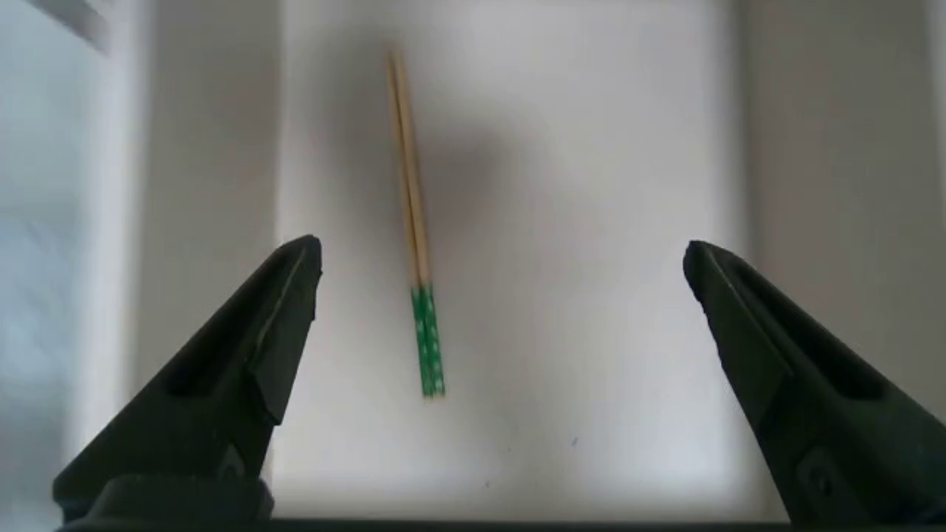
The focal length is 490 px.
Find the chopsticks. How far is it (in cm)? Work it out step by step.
Pixel: (414, 243)
Edges: (393, 49), (434, 396)
Size in the image = √((434 - 393)² + (396 - 49)²) = 349 px
True size ≈ 24.4 cm
Depth = focal length × true size / size in the image = 490 × 24.4 / 349 = 34.3 cm
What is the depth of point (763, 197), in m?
0.30
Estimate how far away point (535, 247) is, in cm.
34.0
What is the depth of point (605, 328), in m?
0.34
